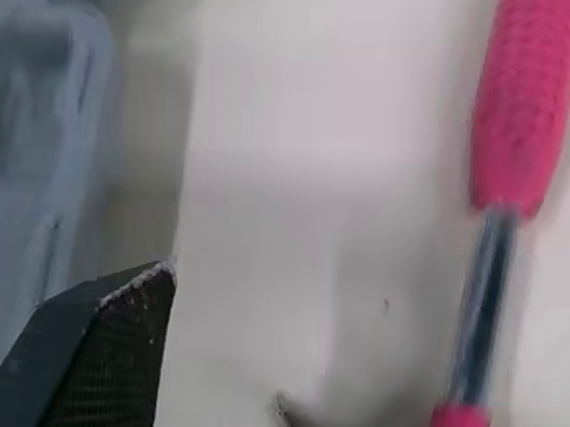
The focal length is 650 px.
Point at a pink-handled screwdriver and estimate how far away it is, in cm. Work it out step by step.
Position in the image: (533, 55)
Opposite edges: (472, 149), (556, 164)
Span in the image = sqrt((556 - 472)**2 + (164 - 149)**2) = 85 px
Real span ~ 1.9 cm
Distance from the camera = focal length * real span / span in the image = 650 * 1.9 / 85 = 14.5 cm
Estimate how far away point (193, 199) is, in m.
0.15
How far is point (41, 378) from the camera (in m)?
0.06
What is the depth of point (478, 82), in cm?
16.1
